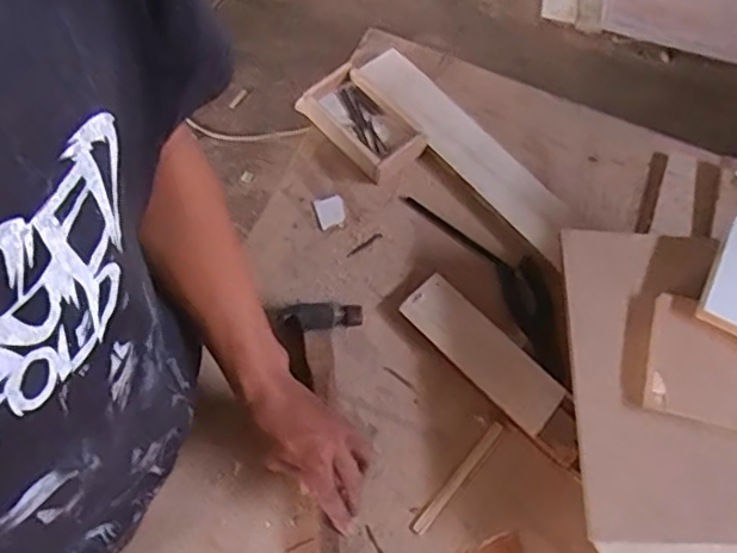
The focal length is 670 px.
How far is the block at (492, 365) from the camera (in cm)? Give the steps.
Edge pixels: (415, 290), (552, 416)
Real span ≈ 20.4 cm
Apparent span = √((552 − 415)² + (416 − 290)²) = 186 px
Distance from the camera = focal length × real span ÷ apparent span = 670 × 20.4 ÷ 186 = 73.5 cm
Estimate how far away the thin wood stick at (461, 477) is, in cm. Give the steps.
Edge pixels: (501, 423), (414, 533)
Real span ≈ 14.4 cm
Apparent span = √((501 − 414)² + (533 − 423)²) = 140 px
Distance from the camera = focal length × real span ÷ apparent span = 670 × 14.4 ÷ 140 = 68.9 cm
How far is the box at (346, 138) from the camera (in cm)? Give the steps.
Edge pixels: (318, 81), (405, 169)
Real span ≈ 15.6 cm
Apparent span = √((405 − 318)² + (169 − 81)²) = 124 px
Distance from the camera = focal length × real span ÷ apparent span = 670 × 15.6 ÷ 124 = 84.3 cm
